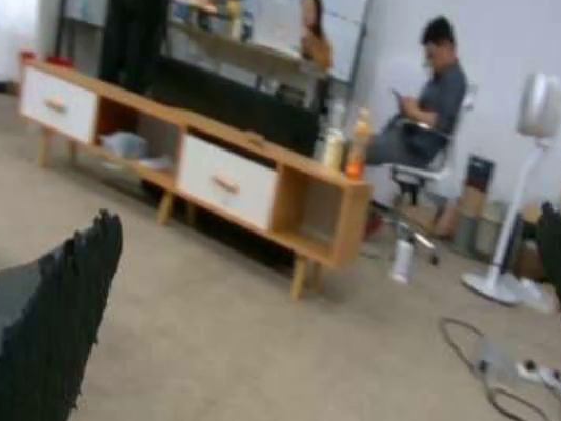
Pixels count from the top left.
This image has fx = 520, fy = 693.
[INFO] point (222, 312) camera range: 1.68 m
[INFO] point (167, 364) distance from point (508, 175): 3.78 m
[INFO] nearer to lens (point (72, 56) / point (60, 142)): Point (60, 142)
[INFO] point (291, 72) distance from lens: 3.51 m
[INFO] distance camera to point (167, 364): 1.30 m
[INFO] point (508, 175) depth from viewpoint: 4.30 m
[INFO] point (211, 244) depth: 2.26 m
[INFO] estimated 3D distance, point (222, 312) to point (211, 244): 0.61 m
